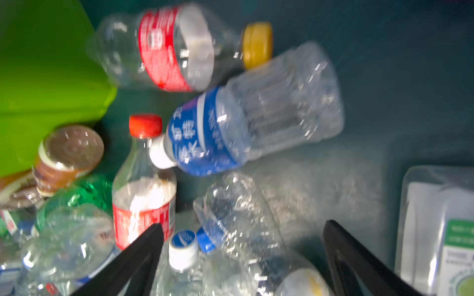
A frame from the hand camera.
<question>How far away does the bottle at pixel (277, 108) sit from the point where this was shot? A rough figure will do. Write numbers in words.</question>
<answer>eleven centimetres</answer>
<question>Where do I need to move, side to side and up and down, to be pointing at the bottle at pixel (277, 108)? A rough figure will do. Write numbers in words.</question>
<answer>right three centimetres; up five centimetres</answer>
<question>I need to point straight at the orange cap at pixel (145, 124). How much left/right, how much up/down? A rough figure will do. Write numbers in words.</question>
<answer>left nine centimetres; up two centimetres</answer>
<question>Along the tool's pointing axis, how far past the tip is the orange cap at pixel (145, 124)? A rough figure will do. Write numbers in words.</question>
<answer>nine centimetres</answer>
